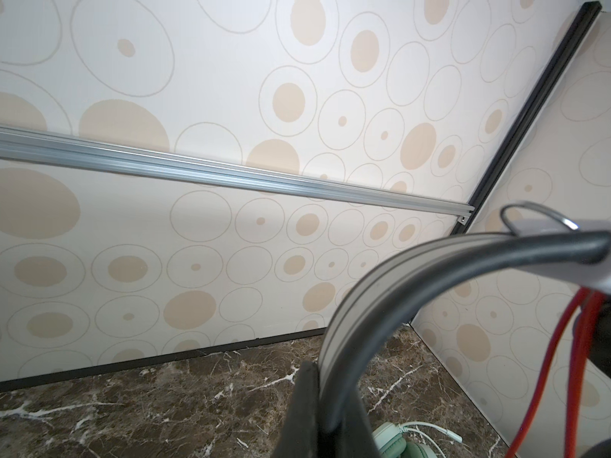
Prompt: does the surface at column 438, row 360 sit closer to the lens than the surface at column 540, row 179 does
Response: No.

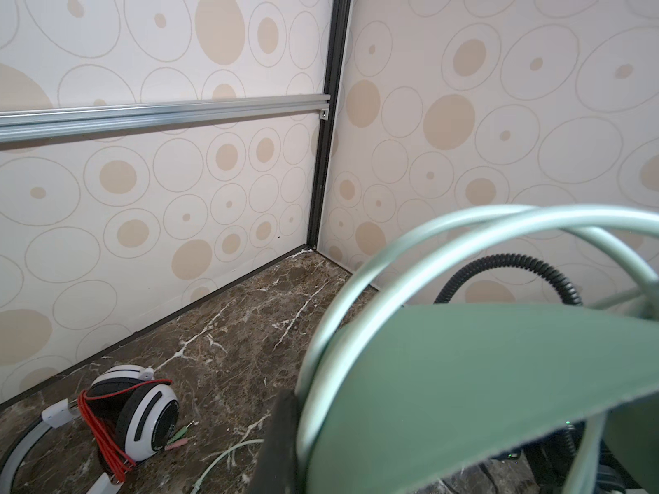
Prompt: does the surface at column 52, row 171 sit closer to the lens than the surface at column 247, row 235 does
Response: Yes.

